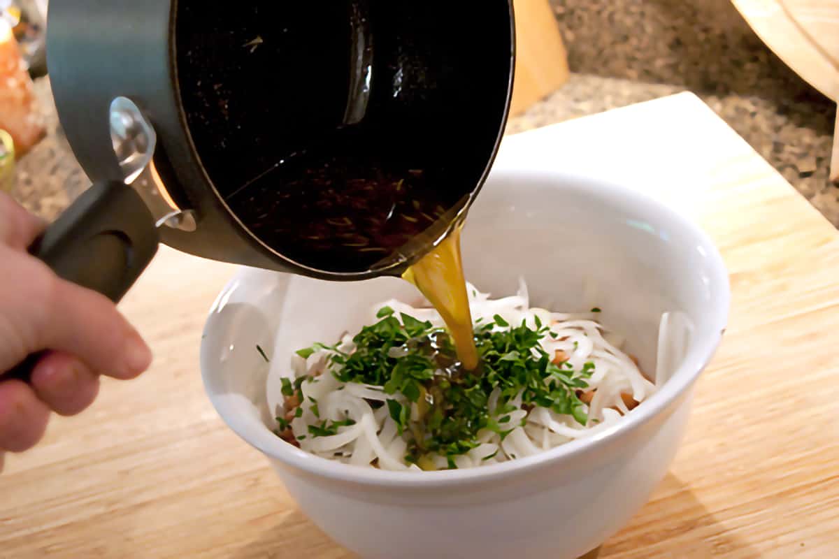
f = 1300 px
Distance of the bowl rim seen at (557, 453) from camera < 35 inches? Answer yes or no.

yes

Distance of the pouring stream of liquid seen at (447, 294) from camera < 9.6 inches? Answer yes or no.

no

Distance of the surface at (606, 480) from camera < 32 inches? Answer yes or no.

yes

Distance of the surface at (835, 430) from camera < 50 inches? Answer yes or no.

yes

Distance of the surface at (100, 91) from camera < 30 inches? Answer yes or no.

yes

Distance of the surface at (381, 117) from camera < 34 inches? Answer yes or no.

yes

